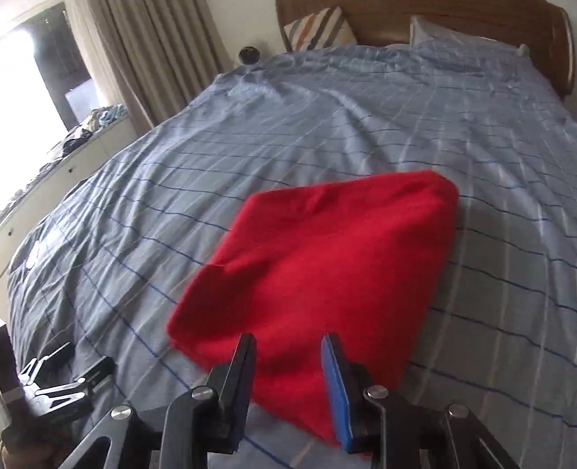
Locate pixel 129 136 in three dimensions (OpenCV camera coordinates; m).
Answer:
(-1.148, -0.753, 1.662)

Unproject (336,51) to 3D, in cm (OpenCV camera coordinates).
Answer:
(21.3, -84.1, 102.3)

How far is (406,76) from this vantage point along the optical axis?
75.3cm

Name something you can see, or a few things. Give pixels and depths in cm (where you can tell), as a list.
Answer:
- window ledge [61,162]
- pale pillow [450,34]
- blue-grey checked bedspread [503,167]: 27.9 cm
- folded red garment [318,268]: 19.8 cm

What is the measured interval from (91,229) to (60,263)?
0.299 feet

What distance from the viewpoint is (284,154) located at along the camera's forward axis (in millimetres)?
412

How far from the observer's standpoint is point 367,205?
253 mm

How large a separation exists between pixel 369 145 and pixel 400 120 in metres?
0.135

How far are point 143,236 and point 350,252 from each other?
0.959ft

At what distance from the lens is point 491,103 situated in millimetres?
503

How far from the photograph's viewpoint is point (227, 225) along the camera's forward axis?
31.0 cm

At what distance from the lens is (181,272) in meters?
0.270

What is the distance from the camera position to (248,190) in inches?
13.98

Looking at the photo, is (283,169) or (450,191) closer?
(450,191)

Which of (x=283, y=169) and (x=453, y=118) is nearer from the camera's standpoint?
(x=283, y=169)

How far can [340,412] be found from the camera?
0.067m

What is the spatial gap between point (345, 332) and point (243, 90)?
966 millimetres

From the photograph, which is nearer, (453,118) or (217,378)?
(217,378)
